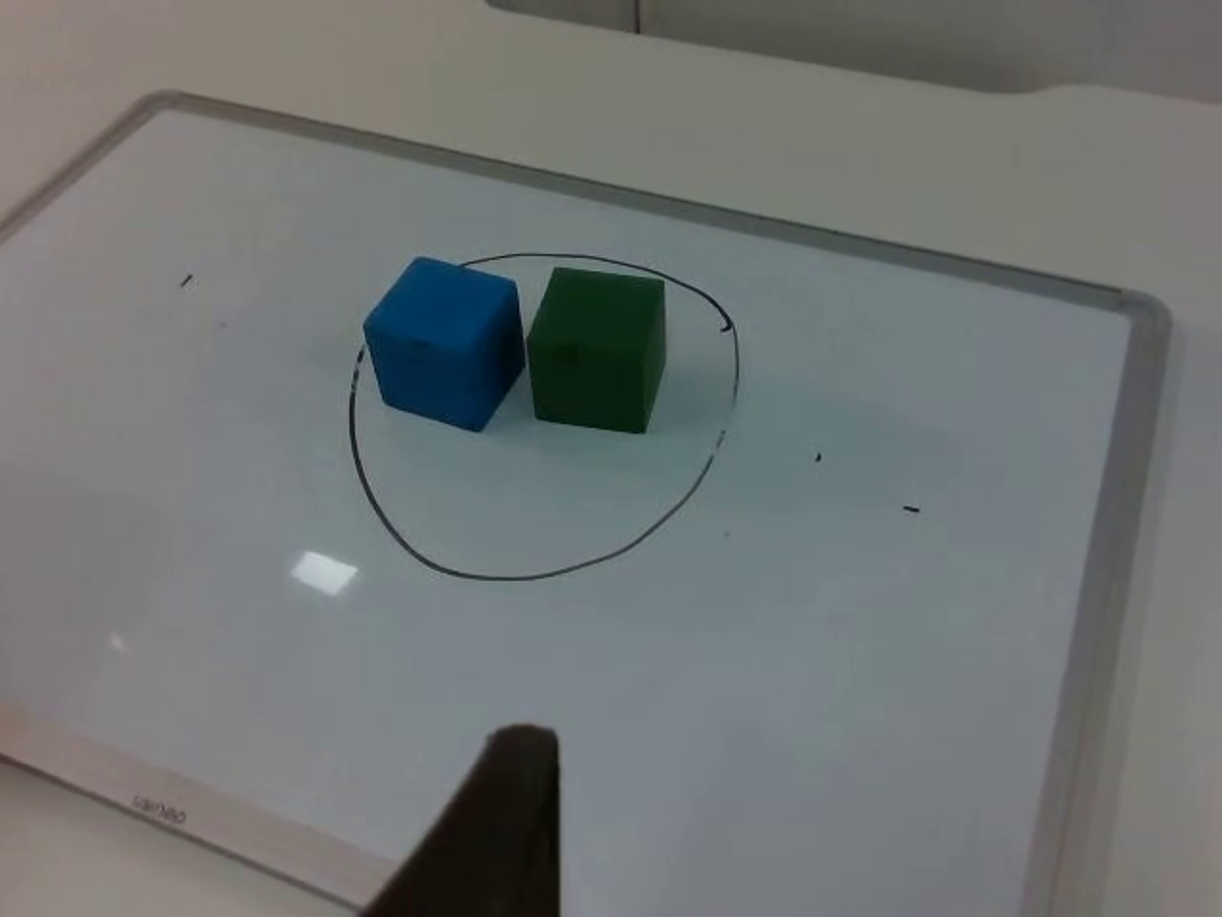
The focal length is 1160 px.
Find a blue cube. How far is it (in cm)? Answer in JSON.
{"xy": [443, 335], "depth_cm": 47.9}
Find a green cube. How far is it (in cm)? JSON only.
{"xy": [596, 344], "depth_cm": 47.1}
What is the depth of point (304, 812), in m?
0.399
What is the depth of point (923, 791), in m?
0.397
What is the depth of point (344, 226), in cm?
61.9
